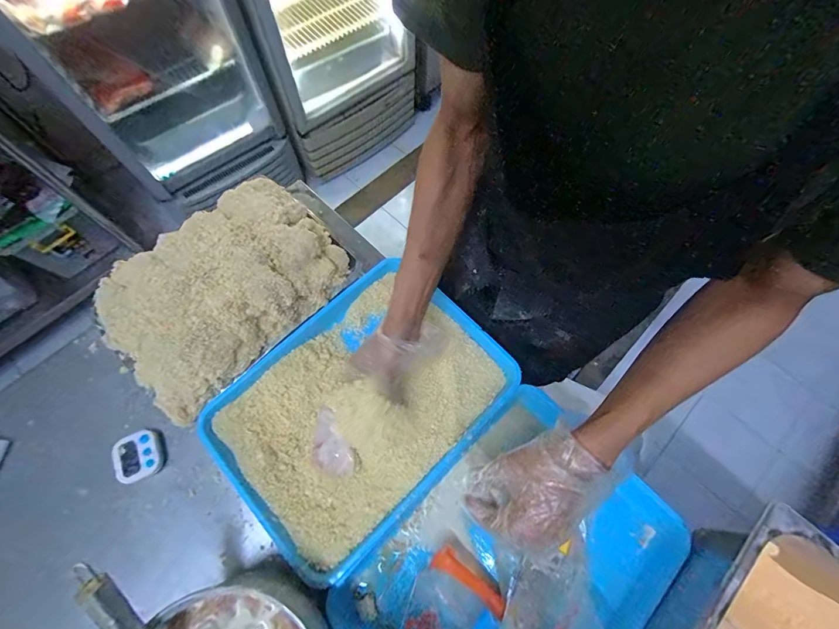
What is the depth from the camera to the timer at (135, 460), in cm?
55.9
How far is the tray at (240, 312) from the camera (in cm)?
61.1
